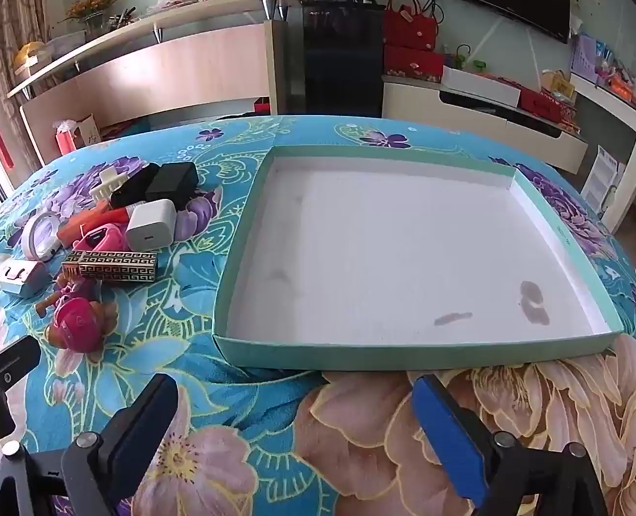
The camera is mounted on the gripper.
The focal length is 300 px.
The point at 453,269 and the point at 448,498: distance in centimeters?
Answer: 16
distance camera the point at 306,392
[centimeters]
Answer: 15
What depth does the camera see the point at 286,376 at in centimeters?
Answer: 15
